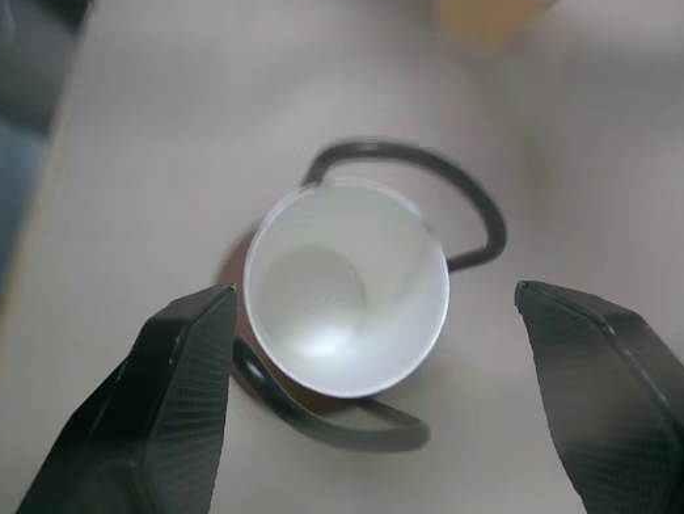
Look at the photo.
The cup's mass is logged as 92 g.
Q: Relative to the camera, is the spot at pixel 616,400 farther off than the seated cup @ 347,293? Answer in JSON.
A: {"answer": false}
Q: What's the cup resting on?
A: It is on a pale, light grey tabletop.
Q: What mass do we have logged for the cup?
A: 92 g
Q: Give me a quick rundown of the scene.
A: A cup with a white interior is on a pale tabletop, with reddish-brown showing below its rim and dark curved loops on two sides. Two dark gripper fingers come in from the lower left and lower right. The background is blurry, with a tan item at the top edge.
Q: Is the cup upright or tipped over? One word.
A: Upright
